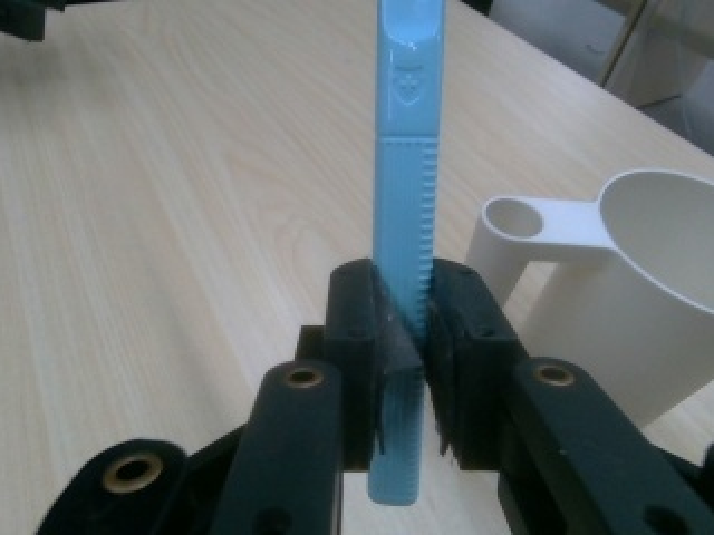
Q: Is the spot at pixel [538, 166] at less than 69 centimeters from the camera?
A: yes
Q: Would the spot at pixel [74, 446] be more than 50 centimeters from the camera in this shot?
A: no
Q: Is the spot at pixel [43, 266] or is the cup near [666, 302] the farther one from the camera?
A: the spot at pixel [43, 266]
